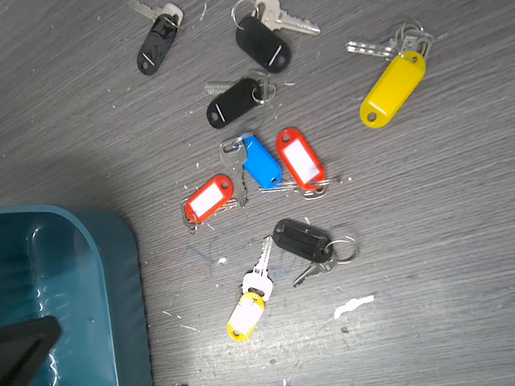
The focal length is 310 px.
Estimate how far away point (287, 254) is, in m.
0.259
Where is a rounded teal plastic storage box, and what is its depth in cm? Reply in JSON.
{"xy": [48, 259], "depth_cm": 33.4}
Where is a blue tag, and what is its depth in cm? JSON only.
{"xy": [260, 165], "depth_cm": 24.9}
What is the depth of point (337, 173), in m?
0.236
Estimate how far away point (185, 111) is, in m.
0.270
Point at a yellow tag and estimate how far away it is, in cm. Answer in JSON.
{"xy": [251, 305], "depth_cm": 27.1}
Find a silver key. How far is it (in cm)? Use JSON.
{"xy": [275, 19], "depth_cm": 23.4}
